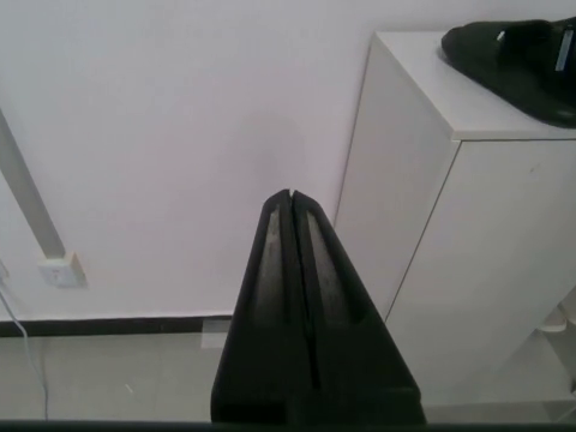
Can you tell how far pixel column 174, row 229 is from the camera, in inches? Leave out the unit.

23

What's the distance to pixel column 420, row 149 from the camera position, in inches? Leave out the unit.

12

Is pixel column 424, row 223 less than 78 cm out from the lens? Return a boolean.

True

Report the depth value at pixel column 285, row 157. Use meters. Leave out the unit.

0.51

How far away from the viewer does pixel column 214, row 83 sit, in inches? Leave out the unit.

17

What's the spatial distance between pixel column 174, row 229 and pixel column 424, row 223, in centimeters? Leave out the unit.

38

